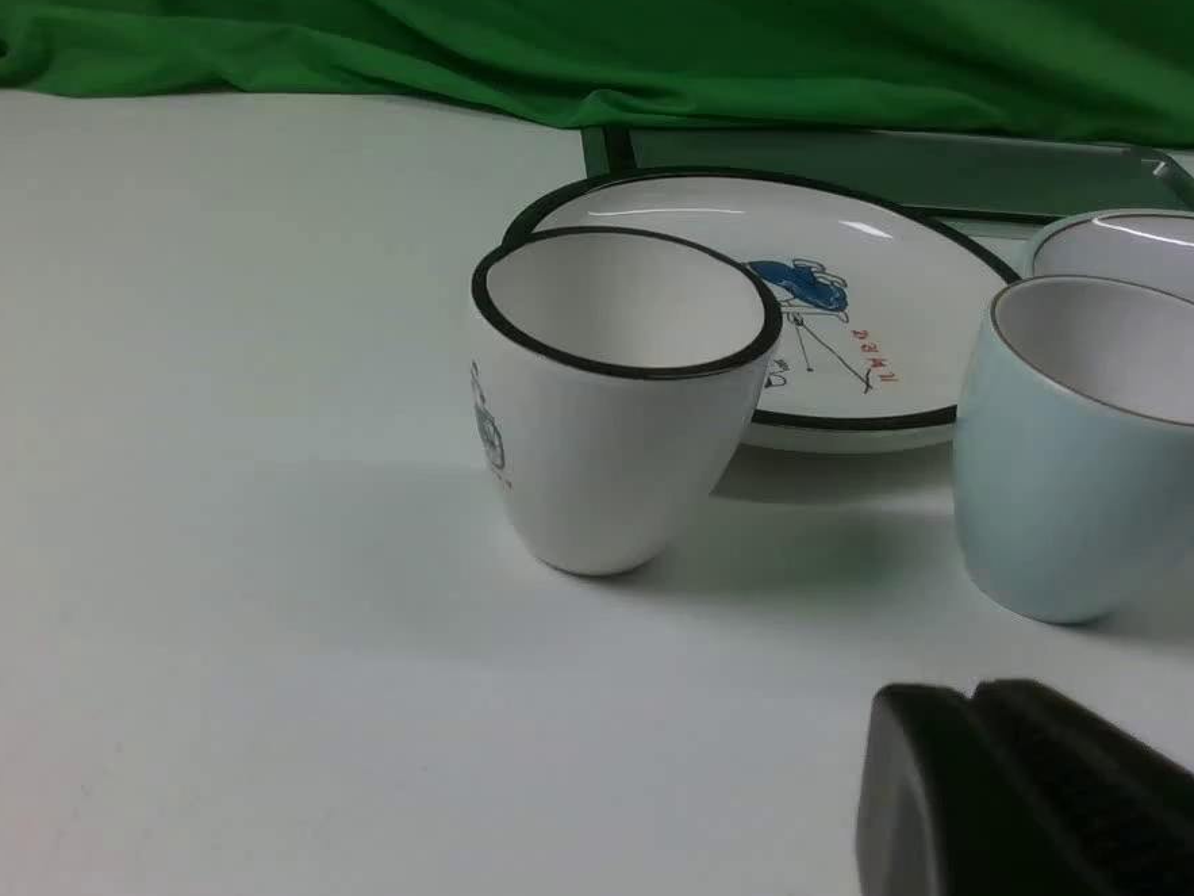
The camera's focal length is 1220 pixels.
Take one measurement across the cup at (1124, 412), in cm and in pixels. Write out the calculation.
Physical size ≈ 9.2 cm
Edge pixels: (1060, 623), (1162, 292)
Size in the image = √((1162 - 1060)² + (623 - 292)²) = 346 px
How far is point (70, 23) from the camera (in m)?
0.58
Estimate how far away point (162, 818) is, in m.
0.26
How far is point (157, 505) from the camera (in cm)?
34.6
